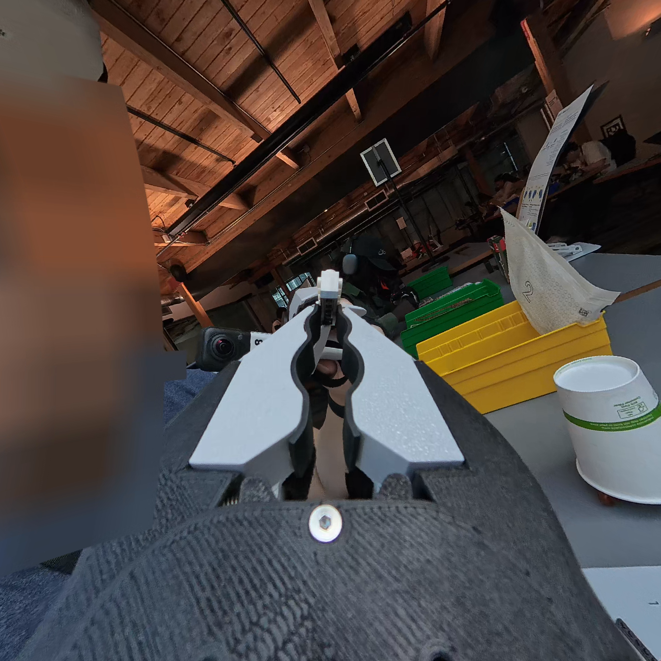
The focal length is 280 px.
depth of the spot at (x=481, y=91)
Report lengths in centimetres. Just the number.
403.2
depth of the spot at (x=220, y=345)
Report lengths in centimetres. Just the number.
27.6
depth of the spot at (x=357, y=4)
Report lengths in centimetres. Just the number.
287.9
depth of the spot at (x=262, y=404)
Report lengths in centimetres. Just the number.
7.9
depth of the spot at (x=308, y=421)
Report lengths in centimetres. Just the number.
7.7
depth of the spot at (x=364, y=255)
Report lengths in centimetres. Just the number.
129.4
